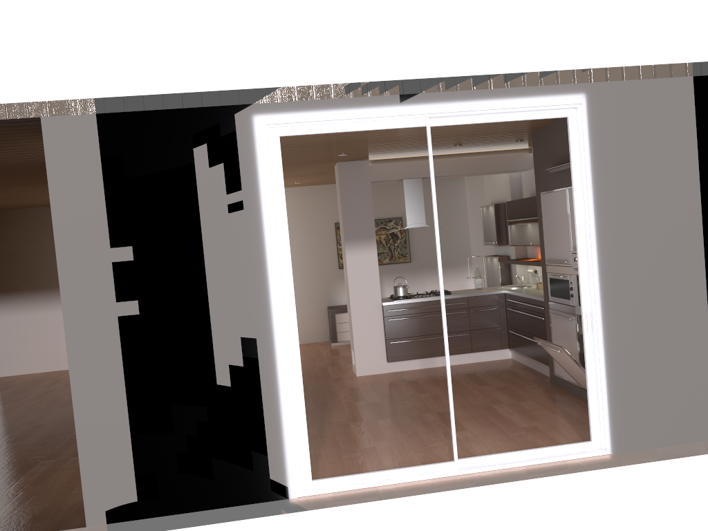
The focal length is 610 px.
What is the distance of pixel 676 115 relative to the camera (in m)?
4.47

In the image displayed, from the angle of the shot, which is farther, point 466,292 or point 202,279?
point 466,292

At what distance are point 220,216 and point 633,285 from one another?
2.99m

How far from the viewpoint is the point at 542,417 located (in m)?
5.49

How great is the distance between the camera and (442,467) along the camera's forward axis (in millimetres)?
4373

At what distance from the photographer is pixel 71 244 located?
3.99m

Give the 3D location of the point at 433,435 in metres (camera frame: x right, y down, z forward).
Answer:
(0.68, 1.46, 5.27)

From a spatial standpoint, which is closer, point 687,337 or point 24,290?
point 687,337

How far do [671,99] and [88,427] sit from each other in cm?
467

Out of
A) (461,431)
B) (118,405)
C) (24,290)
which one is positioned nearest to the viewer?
(118,405)

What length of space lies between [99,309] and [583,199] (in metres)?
3.45

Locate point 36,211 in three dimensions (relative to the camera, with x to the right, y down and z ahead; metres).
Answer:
(-5.17, -0.88, 10.00)

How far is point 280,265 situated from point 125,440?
1.55 meters

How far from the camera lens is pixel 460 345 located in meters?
7.82

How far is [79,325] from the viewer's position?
13.2 ft

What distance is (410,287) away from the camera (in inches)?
425

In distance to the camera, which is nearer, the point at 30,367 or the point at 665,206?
the point at 665,206

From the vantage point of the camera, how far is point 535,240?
7381 millimetres

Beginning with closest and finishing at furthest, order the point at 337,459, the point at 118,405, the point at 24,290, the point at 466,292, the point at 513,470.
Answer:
the point at 118,405 → the point at 513,470 → the point at 337,459 → the point at 466,292 → the point at 24,290

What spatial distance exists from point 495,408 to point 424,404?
2.42 ft

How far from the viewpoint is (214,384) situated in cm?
413

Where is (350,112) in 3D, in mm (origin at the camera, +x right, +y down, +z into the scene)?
(-26, -1043, 4177)

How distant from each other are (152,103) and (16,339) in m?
7.67
